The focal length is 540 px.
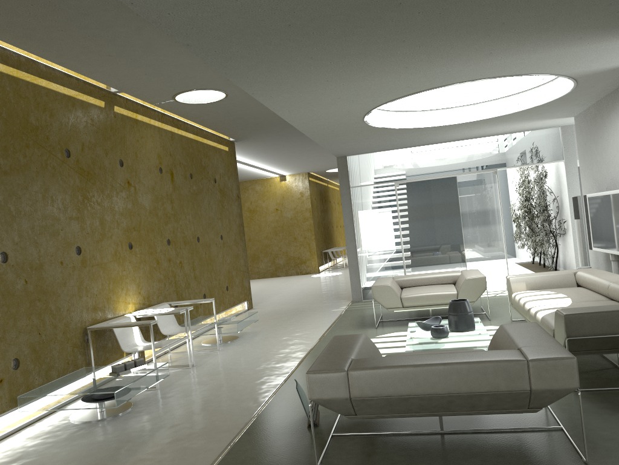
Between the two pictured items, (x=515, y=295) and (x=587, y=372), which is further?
(x=515, y=295)

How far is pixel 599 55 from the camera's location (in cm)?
495

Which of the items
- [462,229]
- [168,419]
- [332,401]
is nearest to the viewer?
[332,401]

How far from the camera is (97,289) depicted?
5717mm

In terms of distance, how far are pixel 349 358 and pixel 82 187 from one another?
3.75m

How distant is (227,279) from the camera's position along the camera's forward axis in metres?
9.46

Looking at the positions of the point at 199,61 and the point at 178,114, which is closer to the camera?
the point at 199,61

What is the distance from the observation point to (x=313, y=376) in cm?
311

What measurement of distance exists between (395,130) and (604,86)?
2.67m

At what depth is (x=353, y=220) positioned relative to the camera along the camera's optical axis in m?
9.92

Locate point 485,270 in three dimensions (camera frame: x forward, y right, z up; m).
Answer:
(9.44, 3.10, -0.68)

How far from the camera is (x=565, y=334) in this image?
395cm

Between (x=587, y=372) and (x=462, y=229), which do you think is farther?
(x=462, y=229)

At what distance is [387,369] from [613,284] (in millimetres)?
3185

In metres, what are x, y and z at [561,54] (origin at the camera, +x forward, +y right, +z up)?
(4.78, 2.25, 1.58)

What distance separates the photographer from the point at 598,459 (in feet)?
9.43

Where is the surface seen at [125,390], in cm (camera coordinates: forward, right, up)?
(436, -150, -128)

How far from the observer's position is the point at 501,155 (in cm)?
937

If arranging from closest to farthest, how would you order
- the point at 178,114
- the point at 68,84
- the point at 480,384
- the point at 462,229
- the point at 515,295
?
1. the point at 480,384
2. the point at 68,84
3. the point at 515,295
4. the point at 178,114
5. the point at 462,229

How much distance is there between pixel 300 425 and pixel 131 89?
4508mm

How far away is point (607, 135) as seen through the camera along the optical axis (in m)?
7.02

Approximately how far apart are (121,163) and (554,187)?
7.74 m

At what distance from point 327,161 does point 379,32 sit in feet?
38.1
